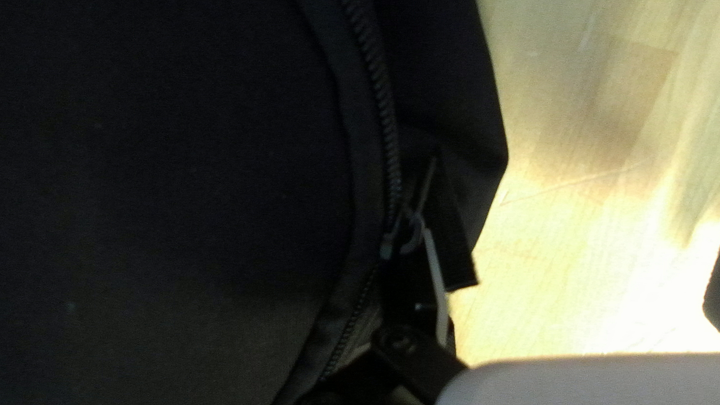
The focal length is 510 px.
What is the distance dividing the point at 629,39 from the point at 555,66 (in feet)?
0.071

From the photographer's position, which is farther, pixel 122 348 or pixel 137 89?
pixel 122 348

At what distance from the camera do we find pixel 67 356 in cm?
16.0

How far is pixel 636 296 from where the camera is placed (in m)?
0.184

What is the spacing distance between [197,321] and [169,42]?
0.267ft

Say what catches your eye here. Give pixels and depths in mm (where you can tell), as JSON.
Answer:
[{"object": "zipper", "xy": [375, 80]}, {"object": "slider", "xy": [404, 234], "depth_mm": 146}]

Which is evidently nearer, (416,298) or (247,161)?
(416,298)

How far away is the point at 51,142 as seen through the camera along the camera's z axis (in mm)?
141

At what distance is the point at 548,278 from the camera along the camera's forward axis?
194mm

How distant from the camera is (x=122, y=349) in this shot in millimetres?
159

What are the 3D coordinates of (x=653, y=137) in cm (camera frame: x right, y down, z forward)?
(9.4, -2.1, 16.3)

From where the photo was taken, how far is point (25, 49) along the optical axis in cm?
13.4

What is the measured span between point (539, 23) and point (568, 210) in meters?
0.065

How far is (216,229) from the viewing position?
149 mm

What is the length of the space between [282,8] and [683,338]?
7.00 inches

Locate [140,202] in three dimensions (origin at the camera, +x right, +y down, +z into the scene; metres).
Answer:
(-0.063, 0.000, 0.146)

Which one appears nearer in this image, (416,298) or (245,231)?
(416,298)

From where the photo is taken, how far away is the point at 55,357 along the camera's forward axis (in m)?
0.160
